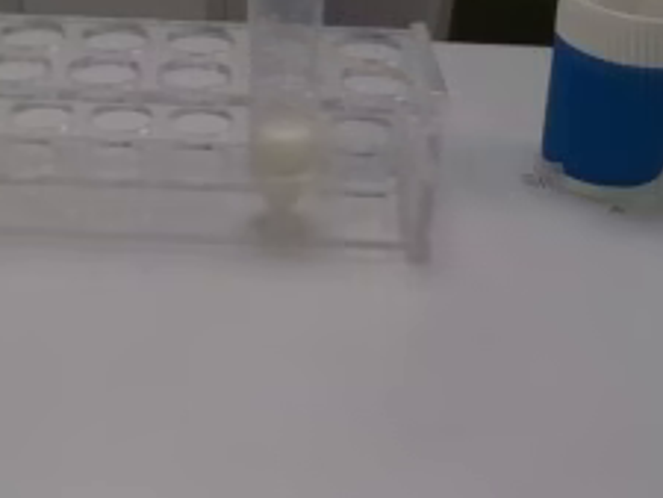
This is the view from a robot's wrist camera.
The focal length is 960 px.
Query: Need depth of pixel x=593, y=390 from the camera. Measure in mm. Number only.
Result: 358
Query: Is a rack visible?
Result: yes
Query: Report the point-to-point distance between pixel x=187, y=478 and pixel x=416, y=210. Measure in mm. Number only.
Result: 163
